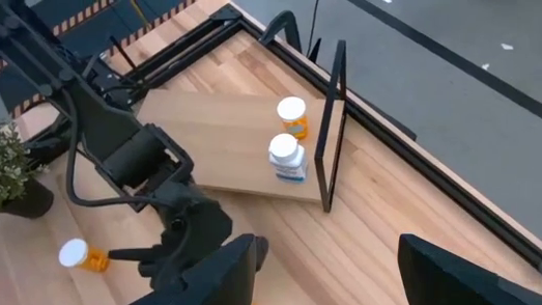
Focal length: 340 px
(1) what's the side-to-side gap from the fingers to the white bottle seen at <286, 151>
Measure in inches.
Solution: left 1.1 inches
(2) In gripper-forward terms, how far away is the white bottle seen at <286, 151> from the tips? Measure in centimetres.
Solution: 37.1 centimetres
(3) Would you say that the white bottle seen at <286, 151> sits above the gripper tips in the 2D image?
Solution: yes
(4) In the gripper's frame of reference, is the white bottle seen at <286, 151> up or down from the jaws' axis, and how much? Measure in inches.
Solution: down 2.6 inches
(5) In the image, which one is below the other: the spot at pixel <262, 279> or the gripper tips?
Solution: the spot at pixel <262, 279>
